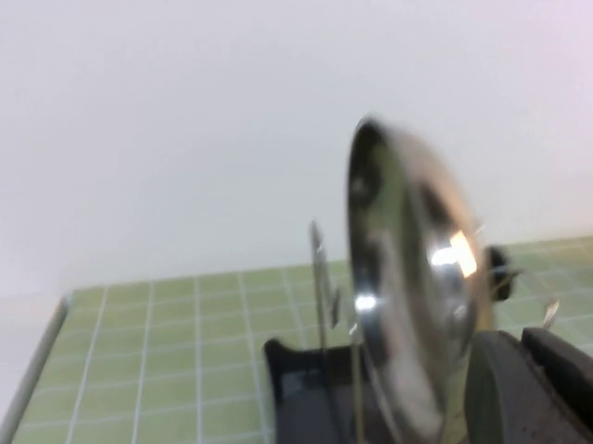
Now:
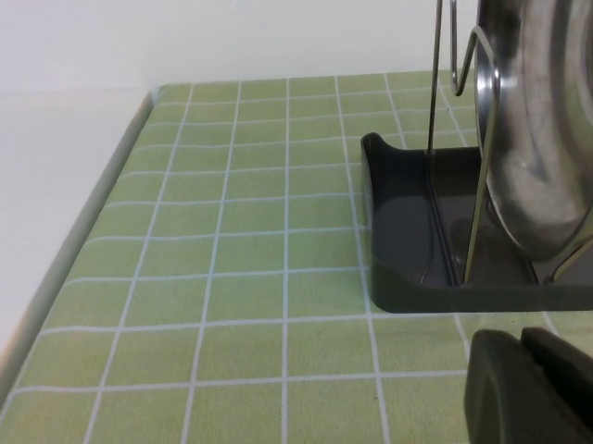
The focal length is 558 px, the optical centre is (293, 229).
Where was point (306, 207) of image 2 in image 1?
[217, 413]
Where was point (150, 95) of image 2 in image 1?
[64, 301]
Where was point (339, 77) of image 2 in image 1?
[242, 273]
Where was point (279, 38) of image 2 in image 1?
[186, 244]
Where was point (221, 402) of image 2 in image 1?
out of view
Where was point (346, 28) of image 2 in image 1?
[246, 233]
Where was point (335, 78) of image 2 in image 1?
[239, 274]
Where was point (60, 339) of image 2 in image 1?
out of view
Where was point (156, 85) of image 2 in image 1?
[69, 289]
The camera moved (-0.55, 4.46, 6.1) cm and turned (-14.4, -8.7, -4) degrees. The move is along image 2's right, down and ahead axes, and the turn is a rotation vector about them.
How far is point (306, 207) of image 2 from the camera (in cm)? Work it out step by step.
Same point in image 1: (217, 413)
Lens distortion: small
With the camera's turn undone = (217, 413) rotated by (14.4, 8.7, 4) degrees = (297, 263)
Parallax in y = 263 - 207 = 56 px
Pixels from centre = 263 - 229 = 34 px
Depth = (focal length * move down - pixels from centre * move ahead) / parallax = (558 * 4.46 - 34 * 6.1) / 56 = (2488.68 - 207.4) / 56 = 2281.28 / 56 = 40.7 cm
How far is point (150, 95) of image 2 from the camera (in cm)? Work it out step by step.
Same point in image 1: (64, 301)
Lens distortion: small
With the camera's turn undone = (64, 301) rotated by (14.4, 8.7, 4) degrees = (158, 147)
Parallax in y = 147 - 95 = 52 px
Pixels from centre = 147 - 229 = -82 px
Depth = (focal length * move down - pixels from centre * move ahead) / parallax = (558 * 4.46 - (-82) * 6.1) / 52 = (2488.68 - (-500.2)) / 52 = 2988.88 / 52 = 57.5 cm
